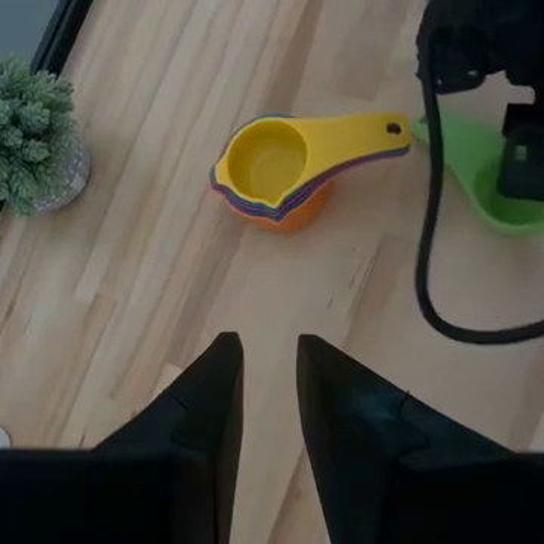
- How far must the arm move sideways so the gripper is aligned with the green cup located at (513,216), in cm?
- Right by 18.3 cm.
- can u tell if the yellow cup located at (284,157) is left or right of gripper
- Right.
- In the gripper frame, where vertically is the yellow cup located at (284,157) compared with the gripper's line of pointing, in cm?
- Up by 1.3 cm.
